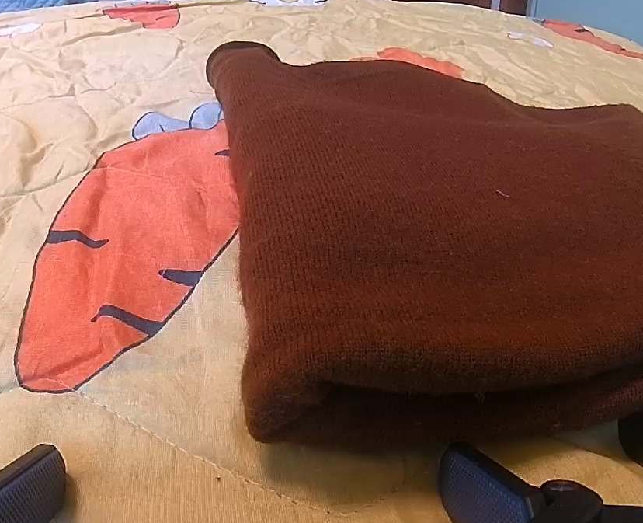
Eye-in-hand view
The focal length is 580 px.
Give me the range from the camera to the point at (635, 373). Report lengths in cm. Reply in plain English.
The camera is separated from the point at (635, 373) by 15.2 cm.
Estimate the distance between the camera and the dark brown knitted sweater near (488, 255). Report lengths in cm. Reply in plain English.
The distance between the lens and the dark brown knitted sweater near (488, 255) is 17.3 cm.
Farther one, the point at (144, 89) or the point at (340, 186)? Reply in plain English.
From the camera's viewpoint, the farther of the point at (144, 89) and the point at (340, 186) is the point at (144, 89).
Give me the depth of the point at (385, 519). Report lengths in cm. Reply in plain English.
In camera coordinates, the point at (385, 519) has a depth of 13.4 cm.
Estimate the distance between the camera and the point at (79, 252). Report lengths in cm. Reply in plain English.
The picture puts the point at (79, 252) at a depth of 21.6 cm.
